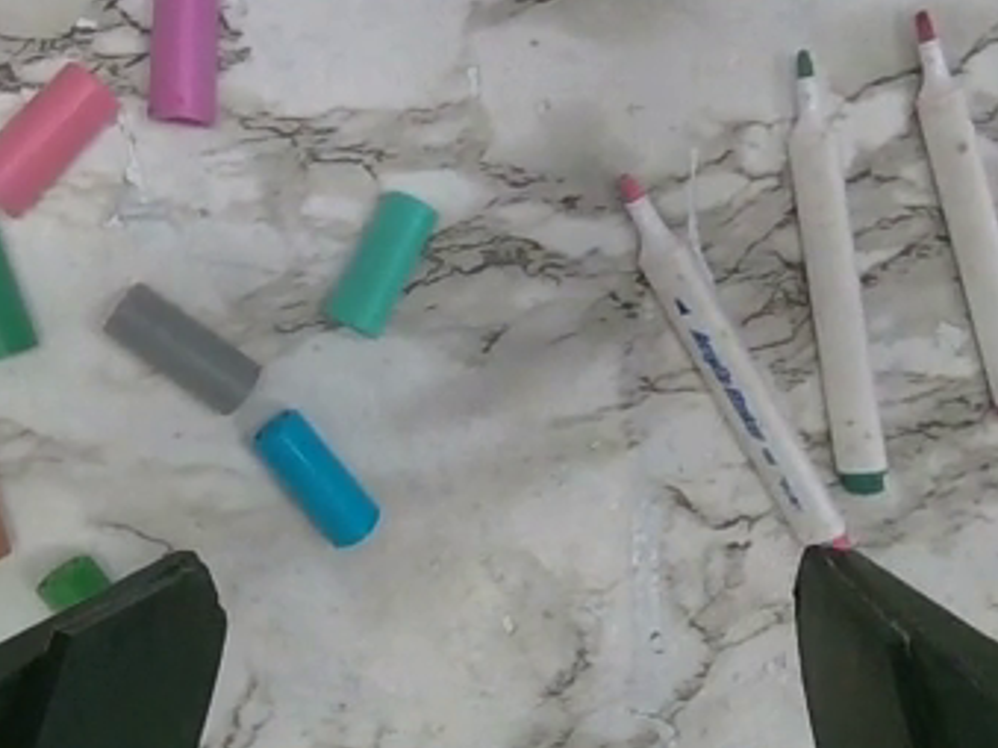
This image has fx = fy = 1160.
Horizontal move in the image needed to bring the grey cap located at 154,328 to the green cap located at 404,222: right.
The gripper backs away from the blue cap located at 298,457 by moving to the right.
Toward the grey cap located at 154,328, the blue cap located at 298,457 must move in the image in this vertical direction: up.
Vertical direction in the photo, the blue cap located at 298,457 to the green cap located at 404,222: up.
